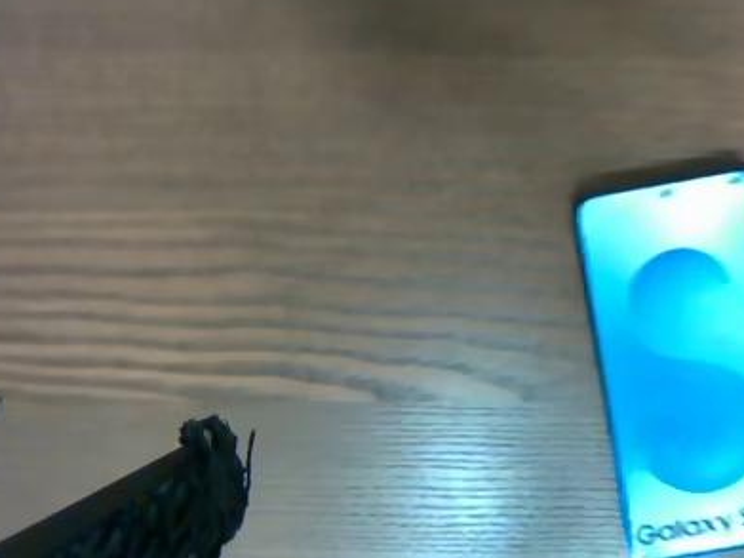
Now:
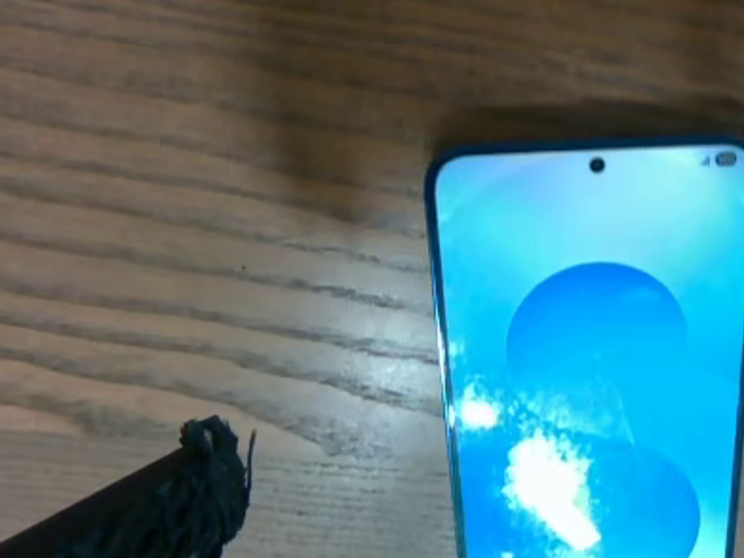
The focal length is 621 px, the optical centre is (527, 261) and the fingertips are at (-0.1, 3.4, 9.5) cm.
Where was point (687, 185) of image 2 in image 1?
[719, 197]
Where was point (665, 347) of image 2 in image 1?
[719, 297]
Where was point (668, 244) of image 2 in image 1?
[713, 233]
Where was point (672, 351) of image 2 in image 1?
[724, 298]
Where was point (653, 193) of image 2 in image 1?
[700, 204]
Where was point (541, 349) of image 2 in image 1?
[649, 306]
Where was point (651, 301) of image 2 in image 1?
[707, 269]
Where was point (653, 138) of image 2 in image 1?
[694, 173]
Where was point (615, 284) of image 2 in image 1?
[686, 261]
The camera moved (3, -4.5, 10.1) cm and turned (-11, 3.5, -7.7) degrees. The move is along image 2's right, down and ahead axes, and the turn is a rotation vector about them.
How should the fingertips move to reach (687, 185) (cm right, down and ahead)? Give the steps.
Same point in image 1: (719, 197)
Lens distortion: small
With the camera's turn undone = (719, 197) rotated by (11, -3.5, 7.7) degrees = (699, 100)
Parallax in y = 100 - 185 = -85 px
Pixels from centre = 100 - 261 = -161 px
Depth = (focal length * move down - pixels from centre * move ahead) / parallax = (621 * (-4.5) - (-161) * 10.1) / (-85) = (-2794.5 - (-1626.1)) / (-85) = -1168.4 / (-85) = 13.7 cm
Right of the camera = (x - centre x) * depth / focal length = (687 - 527) * 13.7 / 621 = 3.5 cm
Down from the camera = (y - centre y) * depth / focal length = (185 - 261) * 13.7 / 621 = -1.7 cm
Offset = (right, down, depth) - fingertips = (3.5, -1.7, 13.7) - (-0.1, 3.4, 9.5) = (3.6, -5.1, 4.2) cm
If I closed now, would that point be between the fingertips? no
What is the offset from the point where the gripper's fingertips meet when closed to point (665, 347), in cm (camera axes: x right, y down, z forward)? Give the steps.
Same point in image 1: (719, 297)
Lens distortion: small
With the camera's turn undone = (719, 297) rotated by (11, -3.5, 7.7) degrees = (680, 201)
Parallax in y = 201 - 347 = -146 px
Pixels from centre = 201 - 261 = -60 px
Depth = (focal length * move down - pixels from centre * move ahead) / parallax = (621 * (-4.5) - (-60) * 10.1) / (-146) = (-2794.5 - (-606)) / (-146) = -2188.5 / (-146) = 15.0 cm
Right of the camera = (x - centre x) * depth / focal length = (665 - 527) * 15.0 / 621 = 3.3 cm
Down from the camera = (y - centre y) * depth / focal length = (347 - 261) * 15.0 / 621 = 2.1 cm
Offset = (right, down, depth) - fingertips = (3.3, 2.1, 15.0) - (-0.1, 3.4, 9.5) = (3.4, -1.3, 5.5) cm
If I closed now, would that point be between the fingertips? no
